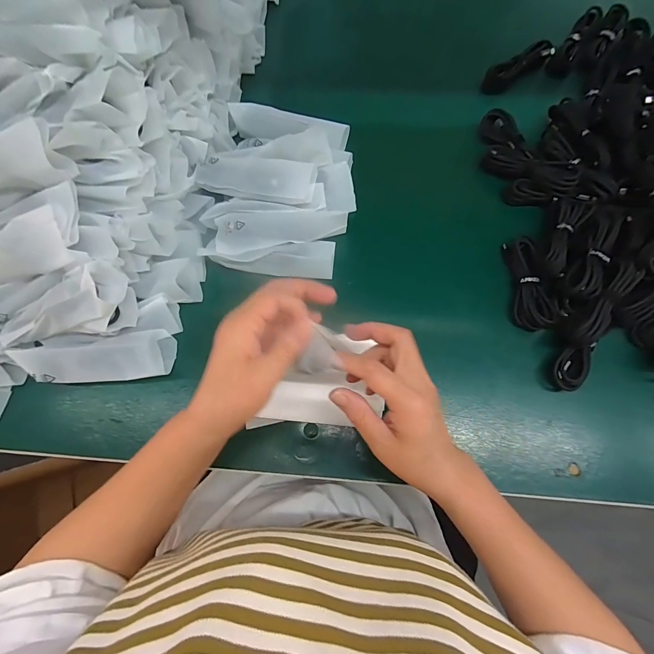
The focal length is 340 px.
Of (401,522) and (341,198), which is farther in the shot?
(341,198)

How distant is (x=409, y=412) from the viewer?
25.4 centimetres

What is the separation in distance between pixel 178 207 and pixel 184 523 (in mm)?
362

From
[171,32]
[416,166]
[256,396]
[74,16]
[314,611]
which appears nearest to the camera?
[314,611]

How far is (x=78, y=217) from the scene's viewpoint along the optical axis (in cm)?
33.2

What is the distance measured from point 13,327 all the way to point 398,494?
18.18 inches

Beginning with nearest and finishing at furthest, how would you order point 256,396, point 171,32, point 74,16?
point 256,396 < point 74,16 < point 171,32

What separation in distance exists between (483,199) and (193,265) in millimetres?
369

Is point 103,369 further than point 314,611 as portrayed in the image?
Yes

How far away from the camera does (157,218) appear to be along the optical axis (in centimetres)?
38.8

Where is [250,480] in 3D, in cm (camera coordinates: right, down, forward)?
(-9.5, 19.1, 42.3)

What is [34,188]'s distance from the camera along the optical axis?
335mm

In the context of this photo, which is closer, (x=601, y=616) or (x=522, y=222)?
(x=601, y=616)

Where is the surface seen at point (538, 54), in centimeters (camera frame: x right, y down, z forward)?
(29.8, -38.5, 48.0)

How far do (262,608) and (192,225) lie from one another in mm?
386

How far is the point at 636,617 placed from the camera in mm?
1325

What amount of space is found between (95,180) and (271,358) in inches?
10.60

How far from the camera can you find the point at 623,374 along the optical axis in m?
0.380

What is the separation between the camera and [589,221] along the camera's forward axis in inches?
15.16

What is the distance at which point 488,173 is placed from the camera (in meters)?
0.444

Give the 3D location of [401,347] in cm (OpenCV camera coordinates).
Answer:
(6.1, 1.7, 27.9)

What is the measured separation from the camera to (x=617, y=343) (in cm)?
38.1

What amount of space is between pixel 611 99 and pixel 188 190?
0.548 m
